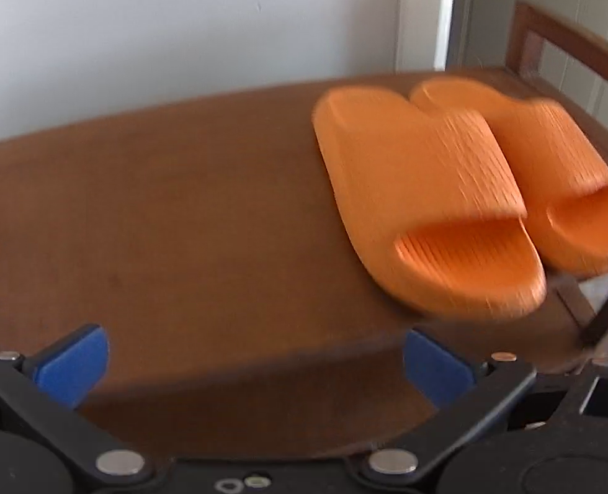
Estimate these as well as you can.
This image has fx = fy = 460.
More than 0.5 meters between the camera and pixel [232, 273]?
no
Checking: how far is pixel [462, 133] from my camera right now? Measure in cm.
25.9 centimeters
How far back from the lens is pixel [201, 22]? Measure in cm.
45.7 centimeters
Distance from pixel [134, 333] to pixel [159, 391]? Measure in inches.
1.5 inches
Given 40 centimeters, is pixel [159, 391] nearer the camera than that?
yes
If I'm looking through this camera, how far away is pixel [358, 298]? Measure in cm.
26.0 centimeters
